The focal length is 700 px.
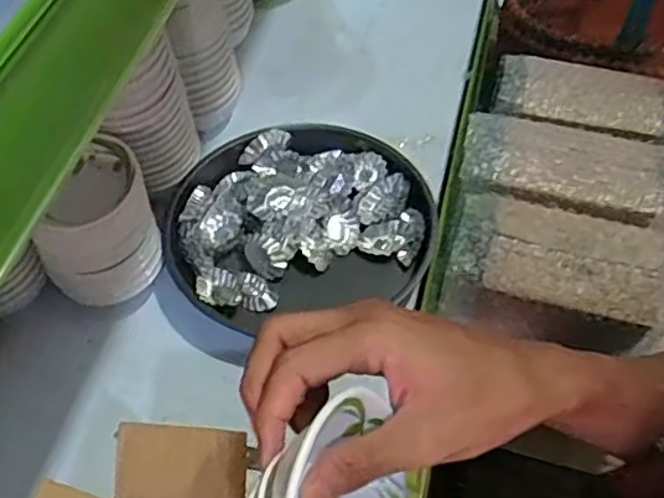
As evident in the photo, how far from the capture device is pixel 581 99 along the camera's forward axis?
67.4 cm

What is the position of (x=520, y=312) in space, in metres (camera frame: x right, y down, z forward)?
(0.146, 0.049, 0.547)

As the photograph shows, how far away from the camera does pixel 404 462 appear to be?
28.5cm

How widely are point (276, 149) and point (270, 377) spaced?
36.6 cm

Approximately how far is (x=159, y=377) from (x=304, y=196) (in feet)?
0.629

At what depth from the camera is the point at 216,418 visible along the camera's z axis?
0.509 metres

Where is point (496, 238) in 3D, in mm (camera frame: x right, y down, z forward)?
(127, -8, 546)

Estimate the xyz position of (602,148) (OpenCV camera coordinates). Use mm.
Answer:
(230, -86, 605)

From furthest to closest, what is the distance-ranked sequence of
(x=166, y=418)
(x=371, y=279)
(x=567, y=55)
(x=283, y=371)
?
(x=567, y=55)
(x=371, y=279)
(x=166, y=418)
(x=283, y=371)

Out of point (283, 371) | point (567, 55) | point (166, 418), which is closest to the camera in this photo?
point (283, 371)

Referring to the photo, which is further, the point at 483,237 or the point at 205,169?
the point at 205,169

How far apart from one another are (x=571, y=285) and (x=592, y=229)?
2.16 inches

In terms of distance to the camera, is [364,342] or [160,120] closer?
[364,342]

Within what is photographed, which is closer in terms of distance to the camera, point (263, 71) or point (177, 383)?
point (177, 383)

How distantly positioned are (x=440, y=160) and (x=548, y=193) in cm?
9.7

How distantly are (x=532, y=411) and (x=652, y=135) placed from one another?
1.464 ft

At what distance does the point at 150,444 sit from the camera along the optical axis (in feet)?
1.274

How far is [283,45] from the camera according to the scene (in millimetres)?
783

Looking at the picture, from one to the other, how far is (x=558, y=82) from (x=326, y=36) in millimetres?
272

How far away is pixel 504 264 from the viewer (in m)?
0.539

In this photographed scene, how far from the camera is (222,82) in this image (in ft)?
2.076

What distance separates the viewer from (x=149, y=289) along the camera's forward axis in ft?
1.867

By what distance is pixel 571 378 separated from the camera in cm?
32.0
